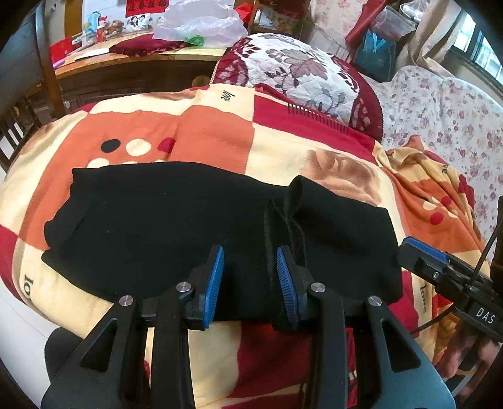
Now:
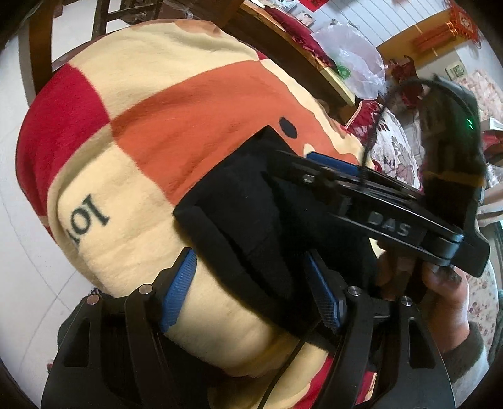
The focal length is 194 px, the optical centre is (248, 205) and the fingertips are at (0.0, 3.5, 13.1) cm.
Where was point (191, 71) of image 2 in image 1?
[40, 173]
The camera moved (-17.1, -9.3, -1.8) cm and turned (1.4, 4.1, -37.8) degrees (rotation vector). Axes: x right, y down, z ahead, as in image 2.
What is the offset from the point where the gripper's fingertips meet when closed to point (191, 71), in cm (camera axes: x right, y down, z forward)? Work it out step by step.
In image 1: (40, 173)
Lens distortion: too large to triangulate
Estimated depth: about 15.6 cm
Right of the camera: about -5.8 cm
Down from the camera: about -13.6 cm
From the fingertips = (right, down, depth) - fingertips = (-5.8, -13.6, 15.6) - (0.0, 3.5, 13.1) = (-5.8, -17.1, 2.5) cm
Would closing now pinch that exact spot? no
